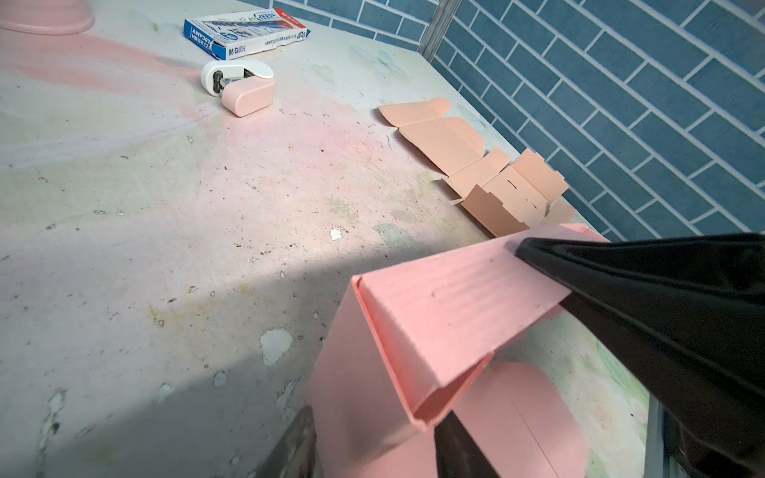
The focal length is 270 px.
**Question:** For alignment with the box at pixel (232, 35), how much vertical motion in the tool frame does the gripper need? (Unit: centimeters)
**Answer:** 16.6 up

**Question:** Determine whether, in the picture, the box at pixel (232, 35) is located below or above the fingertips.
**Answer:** above

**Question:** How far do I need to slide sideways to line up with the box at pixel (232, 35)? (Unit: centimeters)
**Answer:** 15.5 to the left

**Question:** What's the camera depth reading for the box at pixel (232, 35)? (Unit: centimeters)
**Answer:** 30.8

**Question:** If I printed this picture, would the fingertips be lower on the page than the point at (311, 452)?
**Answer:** no

